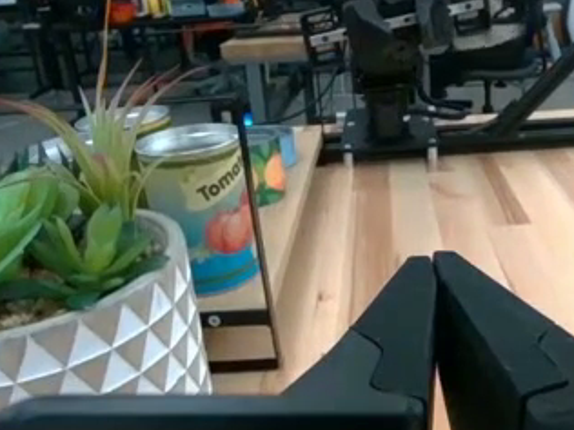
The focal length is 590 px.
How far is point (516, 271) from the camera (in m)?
0.479
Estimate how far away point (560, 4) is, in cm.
311.7
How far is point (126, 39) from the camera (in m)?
3.451
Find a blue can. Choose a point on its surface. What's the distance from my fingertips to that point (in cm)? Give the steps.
Where the fingertips would meet: at (429, 280), depth ≈ 11.0 cm
Blue can: at (197, 185), depth ≈ 35.8 cm
Ahead = object depth - fingertip depth = 35.8 - 11.0 = 24.8 cm
Right of the fingertips ≈ -11.8 cm
Down from the fingertips ≈ -1.4 cm
Straight-line distance = √(ahead² + right² + down²) = √(24.8² + (-11.8)² + (-1.4)²) = 27.5 cm
